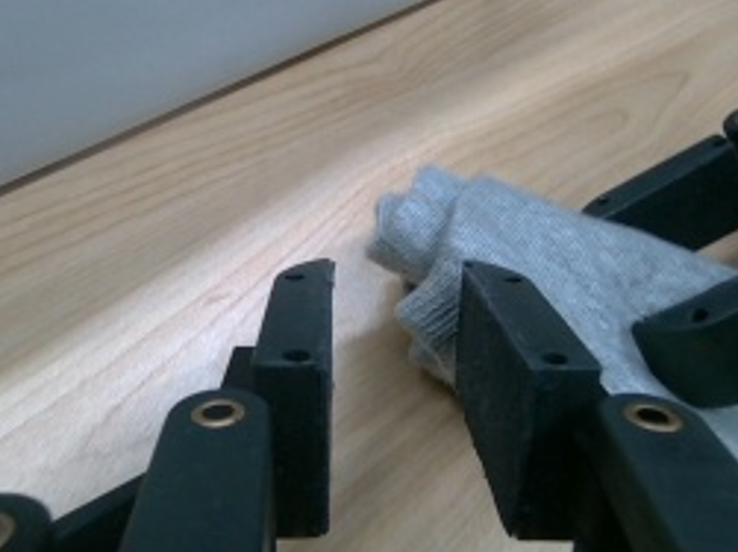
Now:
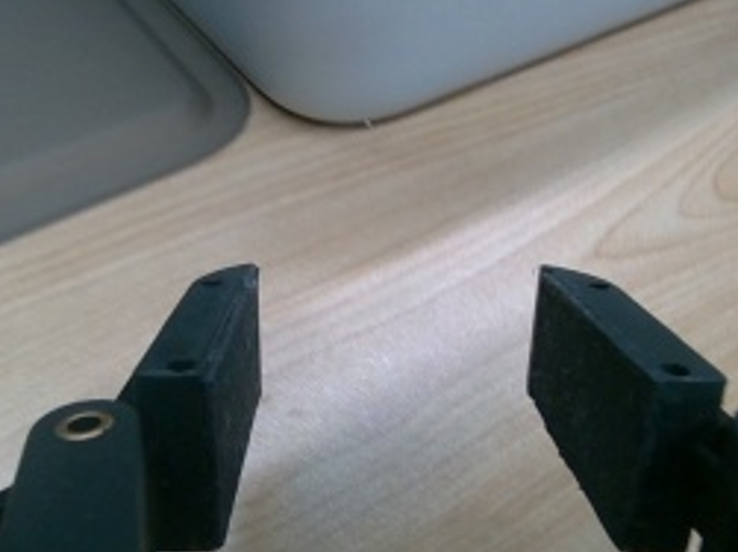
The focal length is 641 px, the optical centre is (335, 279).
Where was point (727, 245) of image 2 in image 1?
hidden
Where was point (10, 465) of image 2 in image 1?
out of view
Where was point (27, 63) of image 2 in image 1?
out of view
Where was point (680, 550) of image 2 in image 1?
on the gripper
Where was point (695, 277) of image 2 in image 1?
hidden
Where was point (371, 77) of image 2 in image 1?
out of view
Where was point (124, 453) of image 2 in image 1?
on the gripper
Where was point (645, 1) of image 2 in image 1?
[235, 64]
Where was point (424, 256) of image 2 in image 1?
out of view
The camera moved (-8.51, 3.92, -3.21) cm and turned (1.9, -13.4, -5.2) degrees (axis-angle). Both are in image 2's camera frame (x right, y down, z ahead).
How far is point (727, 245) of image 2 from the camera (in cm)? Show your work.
Same point in image 1: hidden, so can't triangulate
Estimated depth ≈ 16.0 cm
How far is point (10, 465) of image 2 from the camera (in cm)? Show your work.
Same point in image 1: out of view, so can't triangulate
Estimated depth ≈ 11.6 cm
